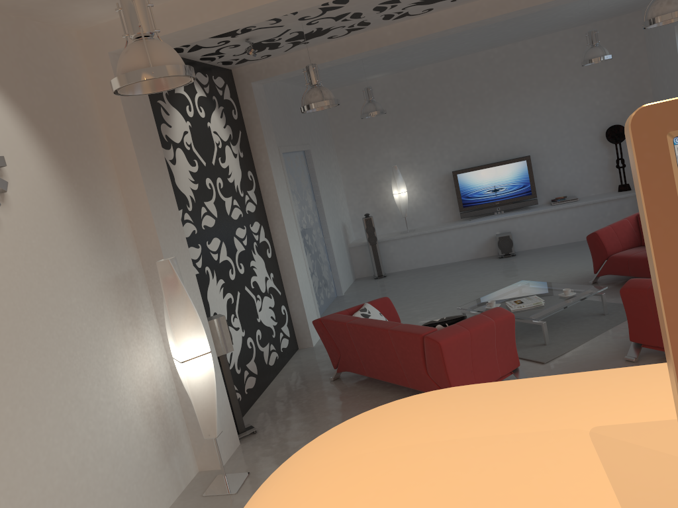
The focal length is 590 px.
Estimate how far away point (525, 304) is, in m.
6.207
